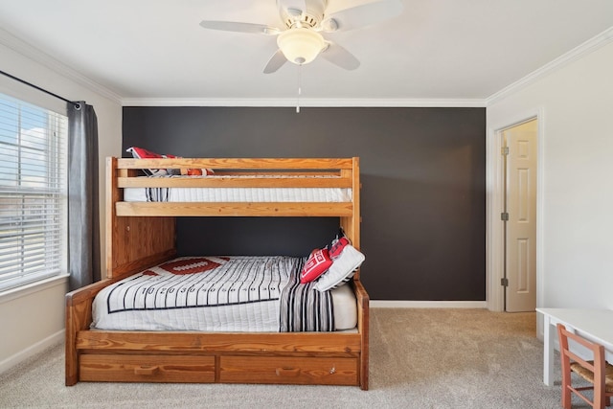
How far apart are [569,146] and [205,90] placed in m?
3.14

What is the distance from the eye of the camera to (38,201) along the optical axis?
7.37 ft

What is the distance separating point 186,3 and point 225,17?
23 centimetres

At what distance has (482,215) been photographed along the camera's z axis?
123 inches

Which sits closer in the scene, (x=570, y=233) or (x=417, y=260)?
(x=570, y=233)

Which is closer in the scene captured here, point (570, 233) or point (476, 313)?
point (570, 233)

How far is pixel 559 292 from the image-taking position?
7.28ft

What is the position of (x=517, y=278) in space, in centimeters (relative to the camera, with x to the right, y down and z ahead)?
(223, 78, 301)

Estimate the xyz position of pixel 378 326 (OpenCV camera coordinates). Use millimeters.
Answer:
(673, 1133, 2664)

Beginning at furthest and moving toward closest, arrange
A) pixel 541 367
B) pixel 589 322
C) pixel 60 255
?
pixel 60 255 > pixel 541 367 > pixel 589 322

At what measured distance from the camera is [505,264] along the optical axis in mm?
3021

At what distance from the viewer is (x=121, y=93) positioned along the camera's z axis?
116 inches

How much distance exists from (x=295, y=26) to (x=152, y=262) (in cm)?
234

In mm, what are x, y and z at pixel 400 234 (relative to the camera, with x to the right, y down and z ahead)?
(1033, 325, 3133)

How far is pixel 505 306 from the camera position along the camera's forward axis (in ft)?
9.89

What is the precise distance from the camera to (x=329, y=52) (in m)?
1.67

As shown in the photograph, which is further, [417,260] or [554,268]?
[417,260]

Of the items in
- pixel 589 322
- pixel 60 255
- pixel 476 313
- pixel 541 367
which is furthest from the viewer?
pixel 476 313

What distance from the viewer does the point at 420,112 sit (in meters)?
3.11

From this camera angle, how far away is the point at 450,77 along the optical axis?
252cm

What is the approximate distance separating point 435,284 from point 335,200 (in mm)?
1828

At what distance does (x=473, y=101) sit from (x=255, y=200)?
2615 millimetres

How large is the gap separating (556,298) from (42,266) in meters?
4.08
